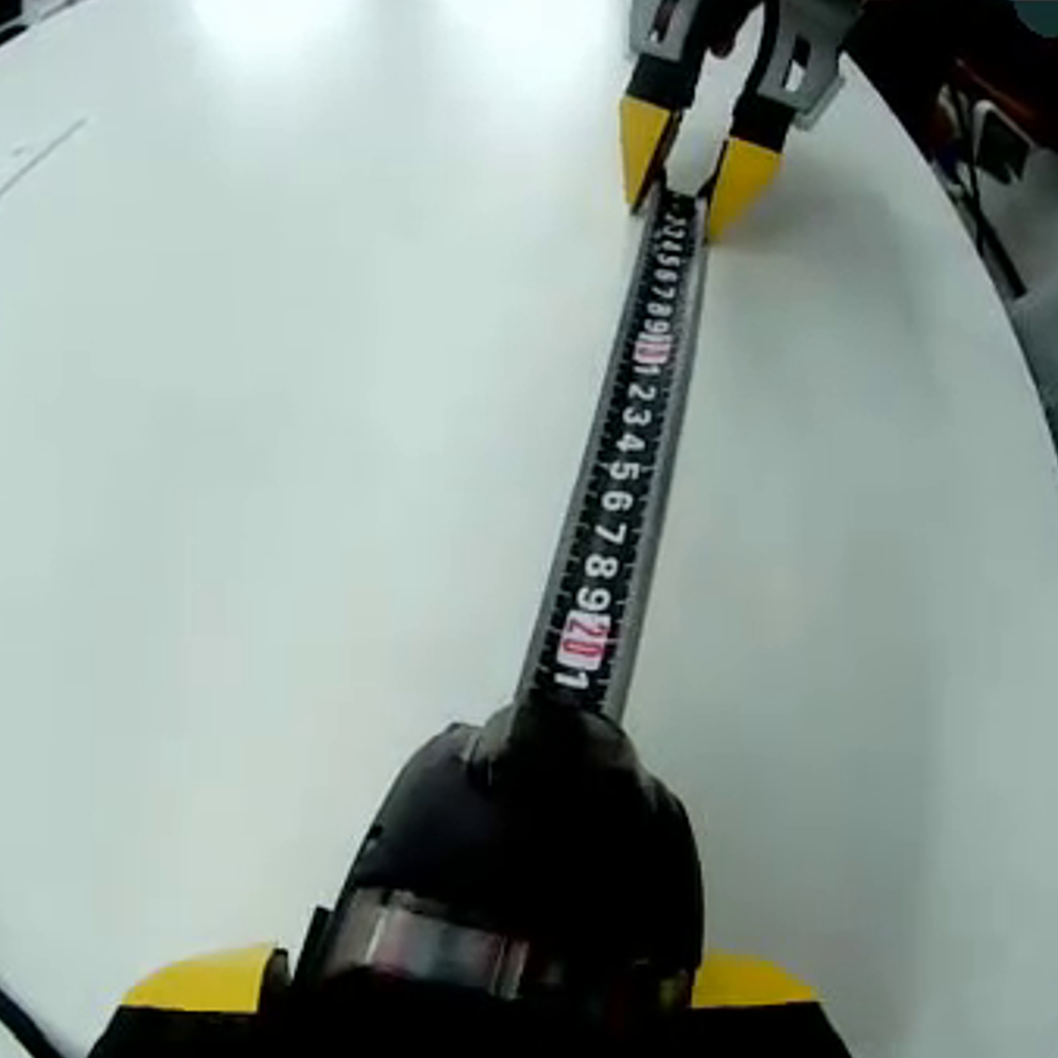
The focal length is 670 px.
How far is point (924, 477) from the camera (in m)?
0.19
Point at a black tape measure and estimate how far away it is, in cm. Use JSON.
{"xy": [593, 608], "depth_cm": 16.3}
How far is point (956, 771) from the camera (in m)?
0.16
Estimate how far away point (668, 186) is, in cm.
25.1
